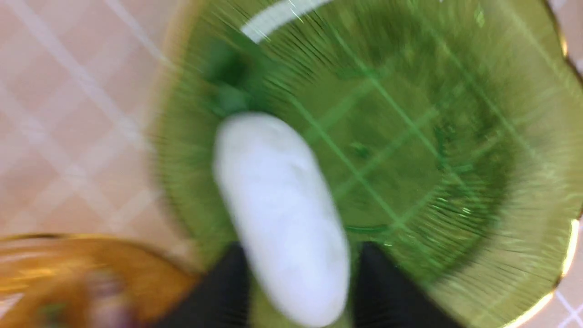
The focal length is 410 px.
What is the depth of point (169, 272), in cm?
21.5
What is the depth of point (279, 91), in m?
0.238
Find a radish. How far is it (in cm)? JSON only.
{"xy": [277, 205], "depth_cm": 19.6}
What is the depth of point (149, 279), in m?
0.212
